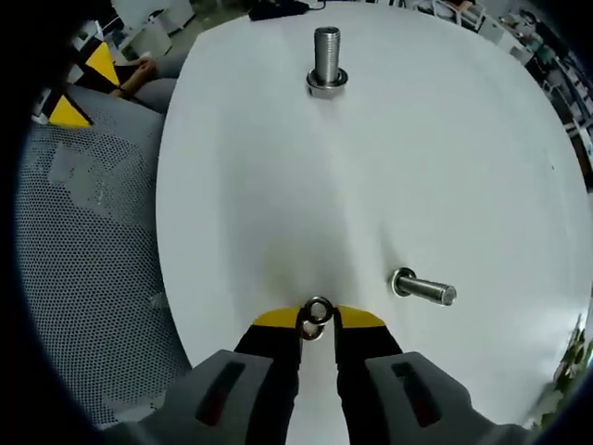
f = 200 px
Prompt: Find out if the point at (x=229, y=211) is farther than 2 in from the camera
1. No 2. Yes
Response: 2

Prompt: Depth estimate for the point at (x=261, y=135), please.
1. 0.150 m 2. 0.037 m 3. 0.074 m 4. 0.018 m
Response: 1

